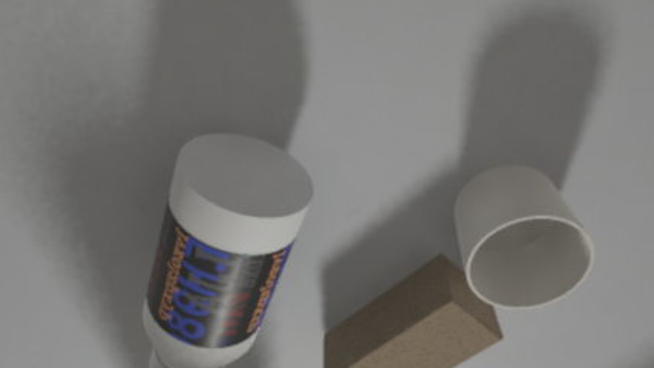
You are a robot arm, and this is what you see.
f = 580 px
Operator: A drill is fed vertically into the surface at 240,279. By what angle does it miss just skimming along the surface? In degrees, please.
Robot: 72
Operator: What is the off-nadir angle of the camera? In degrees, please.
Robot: 34
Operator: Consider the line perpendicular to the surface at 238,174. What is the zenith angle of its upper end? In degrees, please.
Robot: 90
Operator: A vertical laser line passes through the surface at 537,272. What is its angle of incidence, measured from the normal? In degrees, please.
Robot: 87
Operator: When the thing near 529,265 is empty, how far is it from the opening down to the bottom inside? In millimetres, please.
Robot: 29
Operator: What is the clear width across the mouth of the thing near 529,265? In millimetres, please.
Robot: 39
